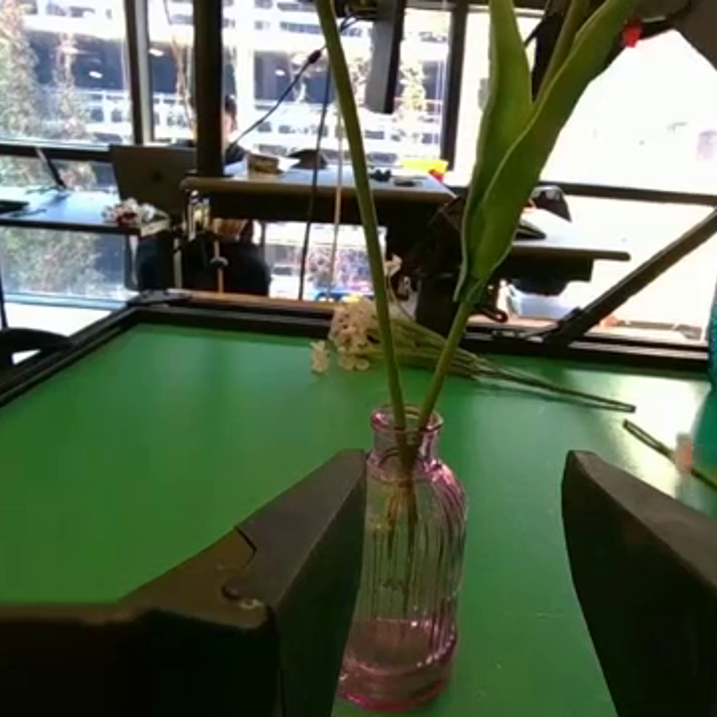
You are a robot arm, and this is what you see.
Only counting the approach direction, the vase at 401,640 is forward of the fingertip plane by 11.1 cm.
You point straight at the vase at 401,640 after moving 1.4 cm left and 13.9 cm down.
